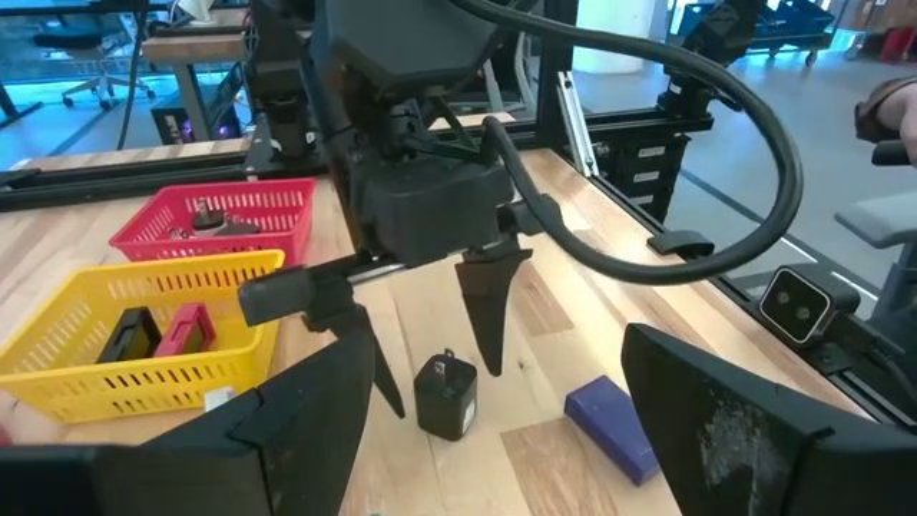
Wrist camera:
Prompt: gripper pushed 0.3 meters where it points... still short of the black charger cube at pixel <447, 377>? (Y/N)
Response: N

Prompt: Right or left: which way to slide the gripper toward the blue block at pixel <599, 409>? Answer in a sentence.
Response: With the gripper as reference, the blue block at pixel <599, 409> sits to the right.

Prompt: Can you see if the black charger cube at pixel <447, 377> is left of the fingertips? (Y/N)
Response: Y

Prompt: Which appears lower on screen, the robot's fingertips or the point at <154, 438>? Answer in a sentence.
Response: The point at <154, 438> is lower in the photo.

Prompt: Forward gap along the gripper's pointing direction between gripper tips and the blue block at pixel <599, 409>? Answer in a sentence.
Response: The forward distance from the fingertips along the approach axis to the blue block at pixel <599, 409> is 138 millimeters.

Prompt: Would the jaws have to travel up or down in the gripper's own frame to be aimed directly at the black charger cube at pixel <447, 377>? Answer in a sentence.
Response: For pointing at the black charger cube at pixel <447, 377>, the required vertical shift in the gripper frame is down.

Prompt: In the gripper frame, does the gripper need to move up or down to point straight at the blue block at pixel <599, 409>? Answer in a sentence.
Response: To aim directly at the blue block at pixel <599, 409>, the end effector must shift, in its own frame, down.

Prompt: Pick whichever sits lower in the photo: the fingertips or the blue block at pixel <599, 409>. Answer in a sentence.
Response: The blue block at pixel <599, 409> is lower in the photo.

